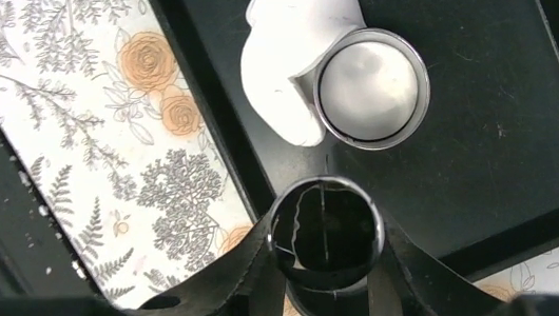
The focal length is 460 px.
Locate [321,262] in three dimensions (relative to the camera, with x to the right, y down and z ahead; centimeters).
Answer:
(1.1, 2.6, 11.3)

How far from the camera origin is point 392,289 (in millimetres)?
81

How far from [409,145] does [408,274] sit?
0.733ft

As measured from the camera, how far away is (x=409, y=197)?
0.302 meters

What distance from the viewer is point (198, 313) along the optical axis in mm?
69

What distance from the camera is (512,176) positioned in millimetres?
292

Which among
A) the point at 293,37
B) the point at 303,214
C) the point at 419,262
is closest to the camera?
the point at 419,262

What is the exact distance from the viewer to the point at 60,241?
338mm

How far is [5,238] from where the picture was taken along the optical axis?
0.343 meters

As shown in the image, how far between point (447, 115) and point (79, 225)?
0.872 ft

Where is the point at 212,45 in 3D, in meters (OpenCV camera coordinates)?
(-0.043, -0.074, 0.309)

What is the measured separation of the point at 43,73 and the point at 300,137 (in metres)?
0.184

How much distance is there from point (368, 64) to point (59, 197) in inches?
9.12

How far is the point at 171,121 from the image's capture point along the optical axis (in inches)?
12.55

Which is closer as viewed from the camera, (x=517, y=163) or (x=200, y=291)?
(x=200, y=291)

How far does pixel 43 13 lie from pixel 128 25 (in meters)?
0.058

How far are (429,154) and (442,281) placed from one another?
229 millimetres

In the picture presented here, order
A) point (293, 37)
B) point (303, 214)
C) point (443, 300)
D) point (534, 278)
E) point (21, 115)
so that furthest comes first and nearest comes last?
point (21, 115) → point (534, 278) → point (293, 37) → point (303, 214) → point (443, 300)

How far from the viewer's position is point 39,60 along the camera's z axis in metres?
0.326

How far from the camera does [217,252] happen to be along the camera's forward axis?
32.4 centimetres

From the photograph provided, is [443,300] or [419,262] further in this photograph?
[419,262]

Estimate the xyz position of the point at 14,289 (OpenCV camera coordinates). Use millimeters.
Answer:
(-189, 94, 346)

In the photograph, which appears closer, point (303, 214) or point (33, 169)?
point (303, 214)
